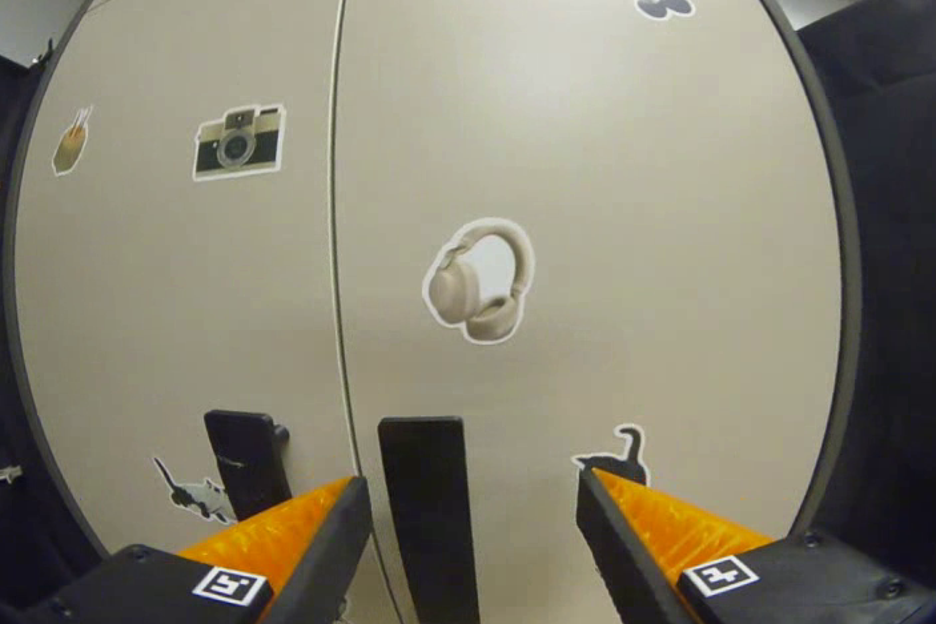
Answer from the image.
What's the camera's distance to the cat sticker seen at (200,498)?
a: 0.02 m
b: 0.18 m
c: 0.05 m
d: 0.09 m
b: 0.18 m
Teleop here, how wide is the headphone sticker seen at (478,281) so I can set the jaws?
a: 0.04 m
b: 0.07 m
a: 0.04 m
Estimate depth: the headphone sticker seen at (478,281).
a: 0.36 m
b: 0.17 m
b: 0.17 m
